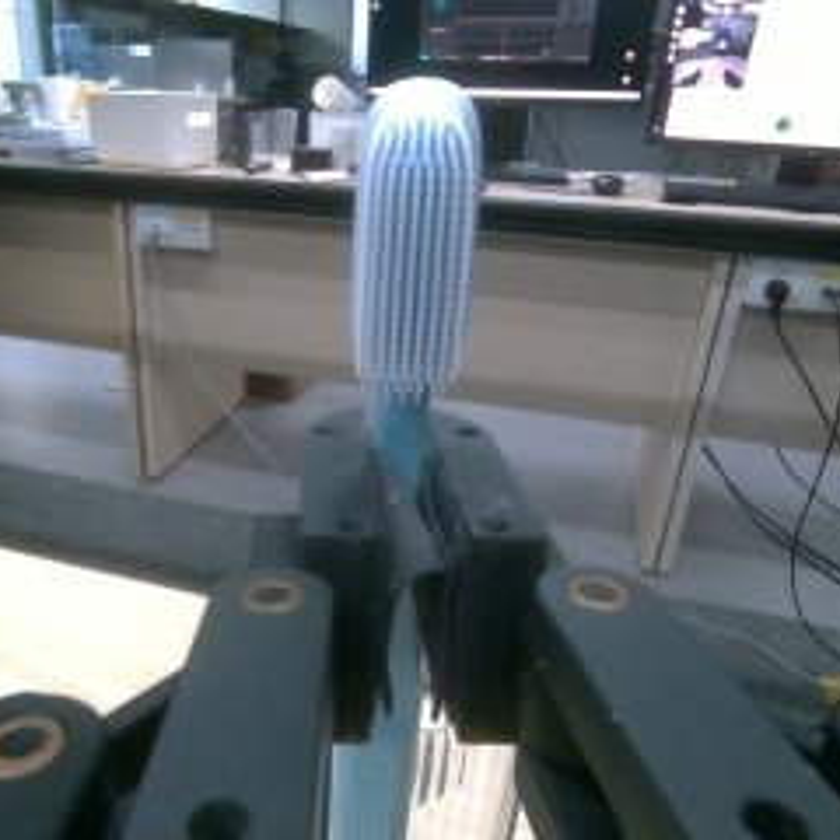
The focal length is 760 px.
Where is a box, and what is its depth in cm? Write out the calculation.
Pixel: (152, 127)
Edges: (89, 129), (215, 129)
Size in pixels = 215 - 89 = 126 px
Real size: about 25.0 cm
Depth = focal length * real size / size in pixels = 760 * 25.0 / 126 = 150.8 cm
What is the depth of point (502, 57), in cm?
166.0
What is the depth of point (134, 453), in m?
1.804
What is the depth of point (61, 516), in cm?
169.4
